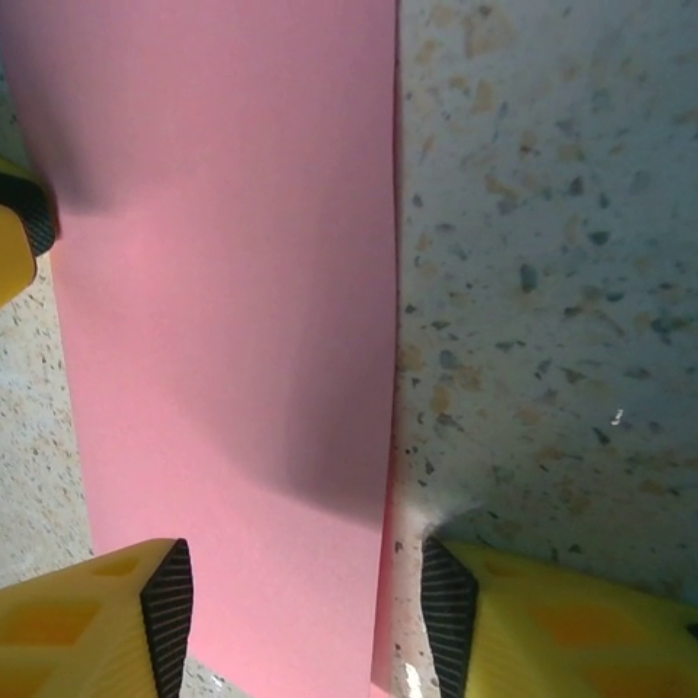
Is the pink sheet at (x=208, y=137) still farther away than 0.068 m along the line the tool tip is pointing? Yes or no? No.
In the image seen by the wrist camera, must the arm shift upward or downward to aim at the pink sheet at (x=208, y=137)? Up.
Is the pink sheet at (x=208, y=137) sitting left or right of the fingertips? Left.
